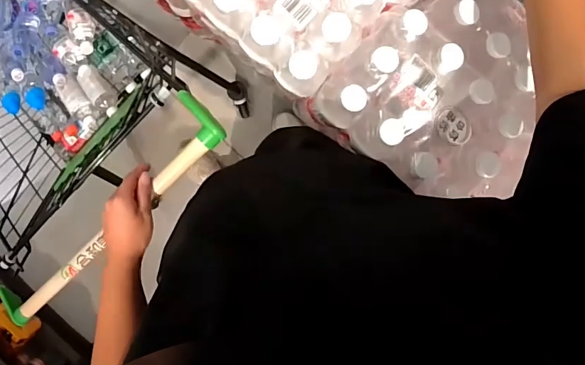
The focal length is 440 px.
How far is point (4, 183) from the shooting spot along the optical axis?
819 mm

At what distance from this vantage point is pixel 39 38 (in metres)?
0.917

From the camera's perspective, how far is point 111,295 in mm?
524

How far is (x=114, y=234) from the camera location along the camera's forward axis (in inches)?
21.97

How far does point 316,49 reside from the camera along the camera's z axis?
0.473 meters

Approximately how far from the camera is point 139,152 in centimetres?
145.9

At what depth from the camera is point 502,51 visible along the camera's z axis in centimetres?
48.7

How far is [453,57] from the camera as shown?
48.6 cm

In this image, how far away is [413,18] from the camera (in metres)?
0.478
